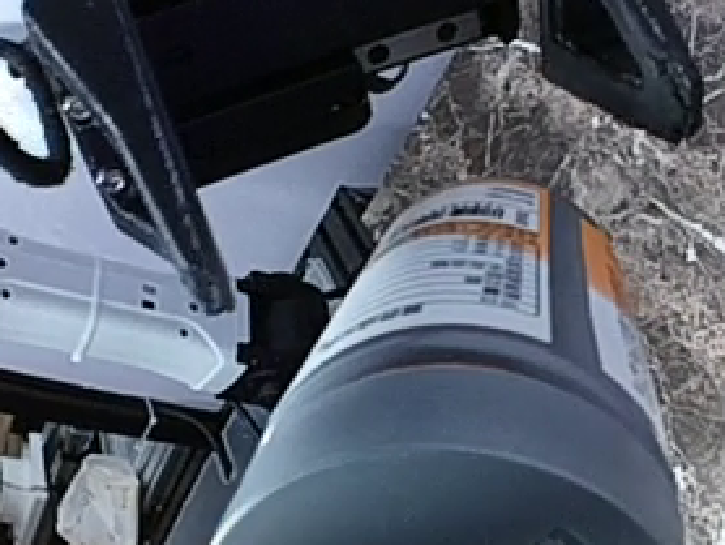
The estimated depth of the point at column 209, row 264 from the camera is 15 cm.
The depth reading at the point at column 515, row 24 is 23 cm.
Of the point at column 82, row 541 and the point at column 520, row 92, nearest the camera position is the point at column 520, row 92.
